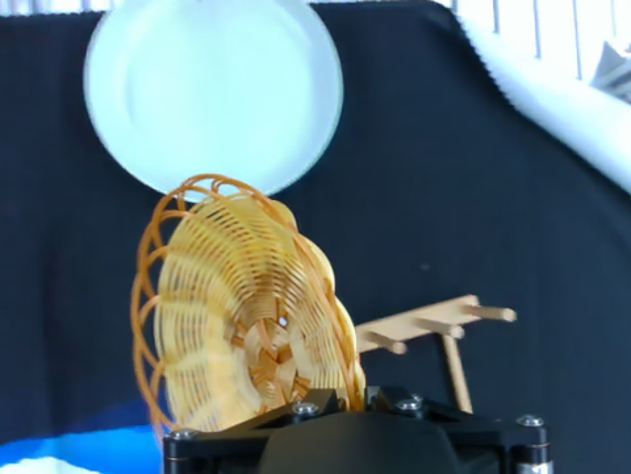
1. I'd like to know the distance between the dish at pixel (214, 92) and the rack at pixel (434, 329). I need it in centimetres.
26.6 centimetres
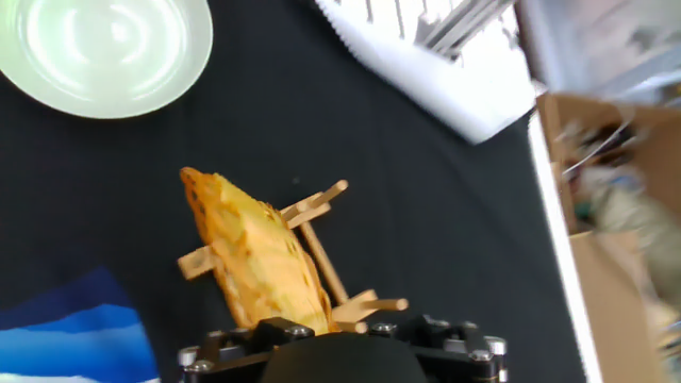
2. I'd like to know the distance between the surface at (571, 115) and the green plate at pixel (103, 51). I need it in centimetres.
148.8 centimetres
